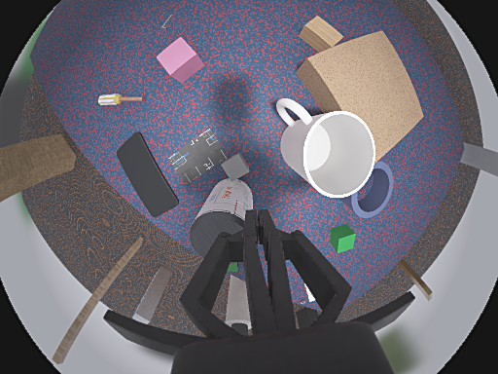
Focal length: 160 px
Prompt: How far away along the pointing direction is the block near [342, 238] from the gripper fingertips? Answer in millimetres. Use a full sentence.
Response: Projected onto the approach axis, the distance from the fingertips to the block near [342, 238] comes to 85 millimetres.

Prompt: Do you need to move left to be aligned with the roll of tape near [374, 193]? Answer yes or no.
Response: No.

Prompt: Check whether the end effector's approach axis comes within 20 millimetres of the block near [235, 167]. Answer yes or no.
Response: No.

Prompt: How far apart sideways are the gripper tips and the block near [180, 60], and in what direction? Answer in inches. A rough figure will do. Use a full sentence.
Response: Relative to the jaws, the side-to-side position of the block near [180, 60] is 4 inches left.

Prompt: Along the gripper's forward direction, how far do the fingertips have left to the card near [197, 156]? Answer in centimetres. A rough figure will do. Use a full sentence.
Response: The along-axis distance from the fingertips to the card near [197, 156] works out to 13 centimetres.

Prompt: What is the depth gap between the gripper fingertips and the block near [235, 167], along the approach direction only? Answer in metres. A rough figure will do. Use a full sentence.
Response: Measured along the approach axis, the fingertips are short of the block near [235, 167] by 0.10 metres.

